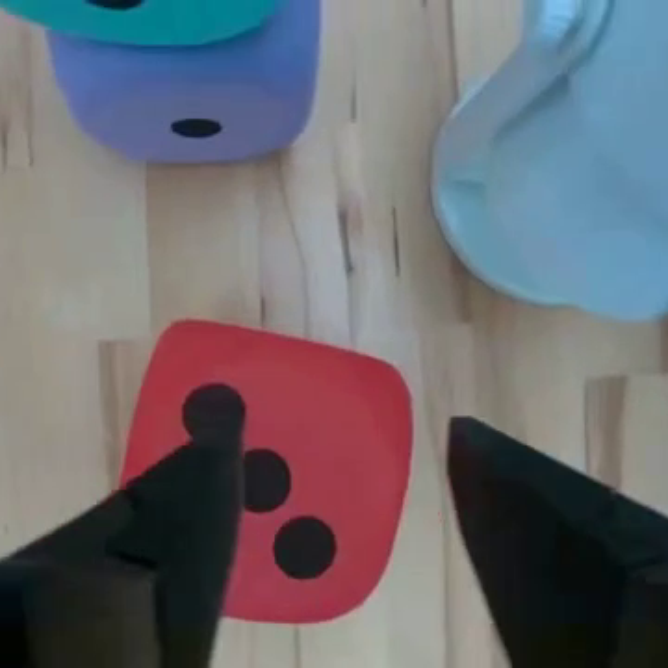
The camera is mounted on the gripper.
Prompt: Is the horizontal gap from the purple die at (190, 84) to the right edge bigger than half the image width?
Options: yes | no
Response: yes

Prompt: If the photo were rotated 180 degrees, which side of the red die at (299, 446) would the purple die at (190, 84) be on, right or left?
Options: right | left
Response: right

